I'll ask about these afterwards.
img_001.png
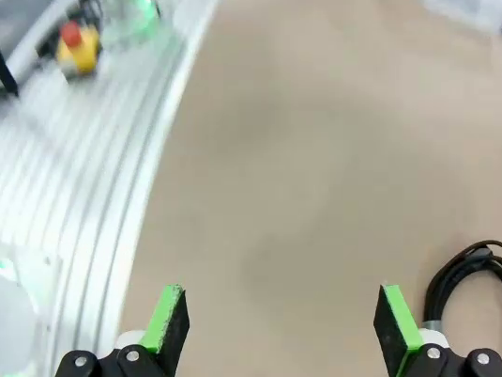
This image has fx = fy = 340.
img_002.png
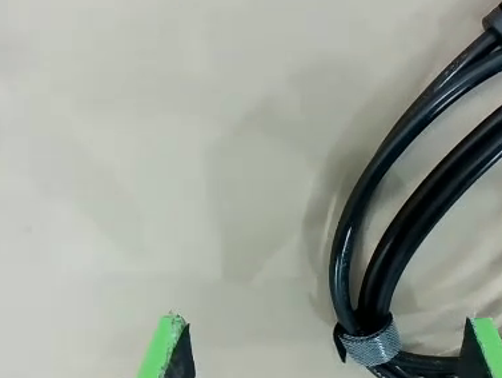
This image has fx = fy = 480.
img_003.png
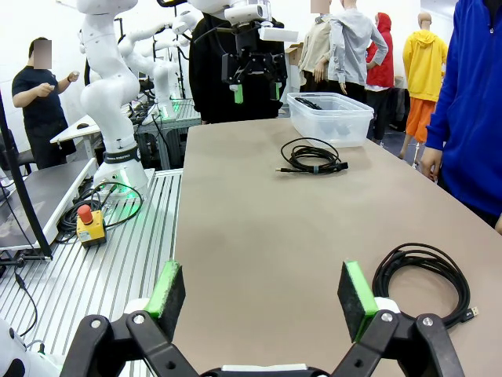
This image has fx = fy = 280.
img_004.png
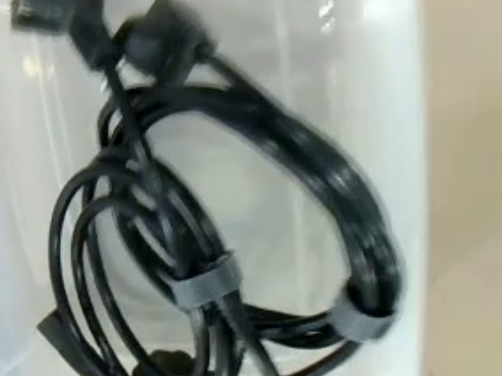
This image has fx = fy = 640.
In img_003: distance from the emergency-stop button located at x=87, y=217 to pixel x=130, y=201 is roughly 23.2cm
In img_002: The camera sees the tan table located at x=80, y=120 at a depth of 15.0cm.
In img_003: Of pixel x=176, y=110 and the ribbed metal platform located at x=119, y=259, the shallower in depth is the ribbed metal platform located at x=119, y=259.
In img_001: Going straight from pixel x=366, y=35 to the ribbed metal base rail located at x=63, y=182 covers 51.1cm.
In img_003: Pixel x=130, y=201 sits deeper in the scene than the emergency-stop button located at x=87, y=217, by 22.8cm.
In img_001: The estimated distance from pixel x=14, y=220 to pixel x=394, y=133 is 54.5cm.
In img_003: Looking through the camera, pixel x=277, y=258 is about 41.1cm away.
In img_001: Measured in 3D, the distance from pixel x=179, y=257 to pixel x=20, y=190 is 37.2cm.
